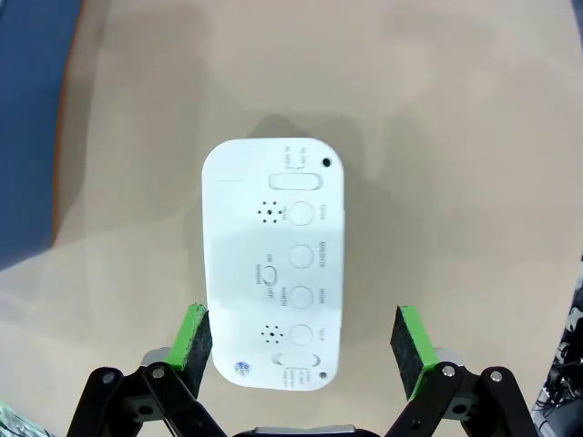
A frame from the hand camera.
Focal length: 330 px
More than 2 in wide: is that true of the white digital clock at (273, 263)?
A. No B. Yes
B
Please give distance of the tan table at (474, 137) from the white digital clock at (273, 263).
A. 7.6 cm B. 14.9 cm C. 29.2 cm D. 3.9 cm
B
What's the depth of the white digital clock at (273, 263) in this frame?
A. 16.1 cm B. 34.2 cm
A
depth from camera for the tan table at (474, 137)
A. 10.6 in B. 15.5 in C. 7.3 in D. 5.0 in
C
